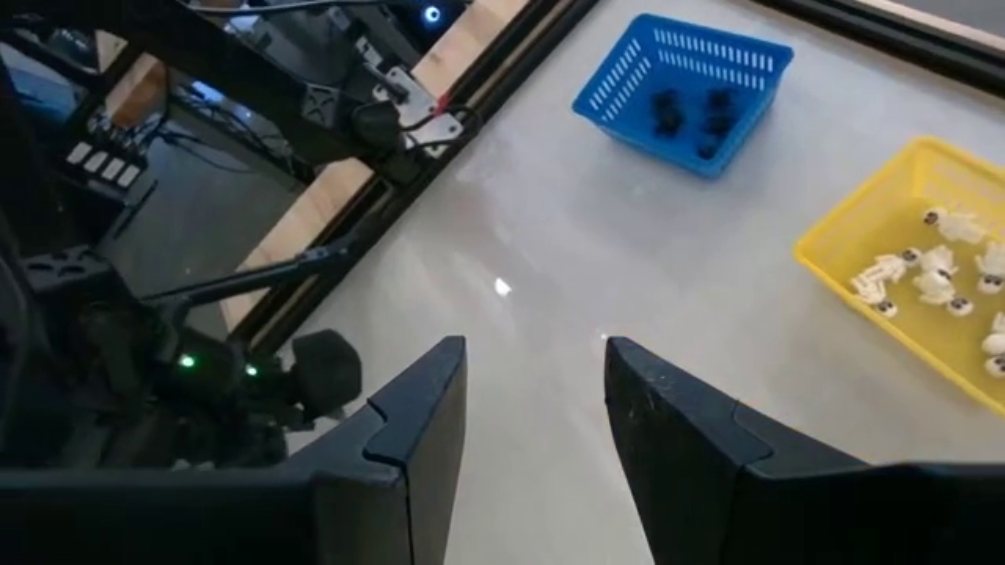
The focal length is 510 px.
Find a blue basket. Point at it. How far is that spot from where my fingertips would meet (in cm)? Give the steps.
Where the fingertips would meet: pixel (550, 370), depth ≈ 10.9 cm
Blue basket: pixel (679, 55), depth ≈ 48.4 cm
Forward = object depth - fingertip depth = 48.4 - 10.9 = 37.5 cm
Right of the fingertips ≈ 15.9 cm
Down from the fingertips ≈ -23.5 cm
Distance = sqrt(forward^2 + right^2 + down^2) = sqrt(37.5^2 + 15.9^2 + (-23.5)^2) = 47.0 cm
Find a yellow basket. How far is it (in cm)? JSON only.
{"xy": [933, 174], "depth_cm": 33.8}
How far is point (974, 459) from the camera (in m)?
0.308
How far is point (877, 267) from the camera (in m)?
0.355
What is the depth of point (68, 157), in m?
1.605
